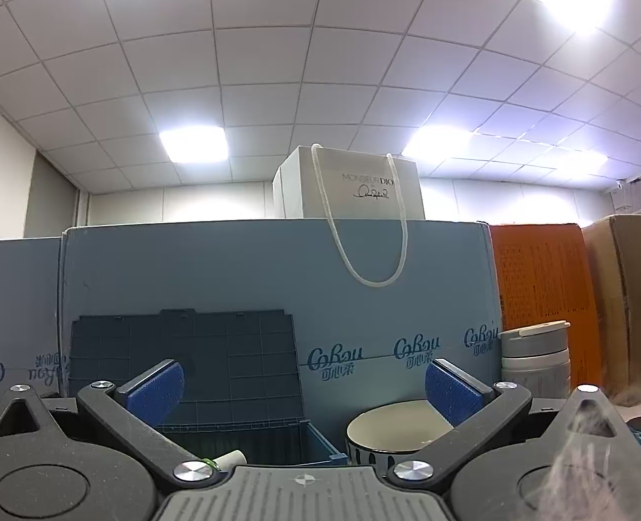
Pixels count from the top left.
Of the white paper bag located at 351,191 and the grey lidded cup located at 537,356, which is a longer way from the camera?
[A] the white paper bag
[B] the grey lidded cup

A

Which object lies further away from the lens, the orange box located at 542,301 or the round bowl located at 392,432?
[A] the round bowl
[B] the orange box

B

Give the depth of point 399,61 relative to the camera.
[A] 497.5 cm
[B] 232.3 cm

B

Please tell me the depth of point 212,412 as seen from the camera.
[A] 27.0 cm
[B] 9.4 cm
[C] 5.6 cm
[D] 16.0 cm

A

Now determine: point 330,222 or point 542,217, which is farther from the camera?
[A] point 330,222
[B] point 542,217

B

